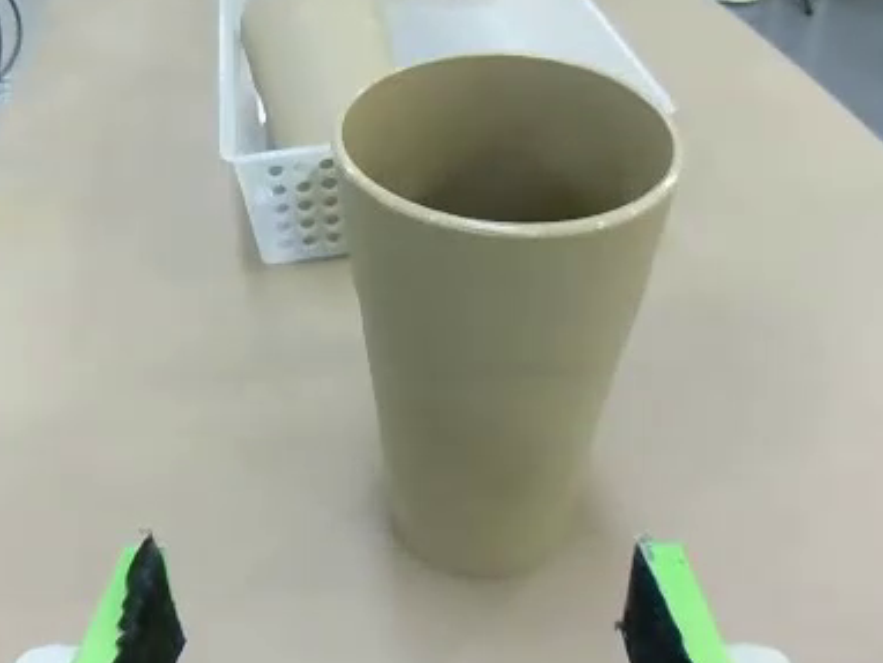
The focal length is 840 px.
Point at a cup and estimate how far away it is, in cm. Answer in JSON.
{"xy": [509, 179], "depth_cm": 25.5}
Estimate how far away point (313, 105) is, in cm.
39.7
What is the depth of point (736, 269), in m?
0.402
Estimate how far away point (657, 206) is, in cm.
17.8
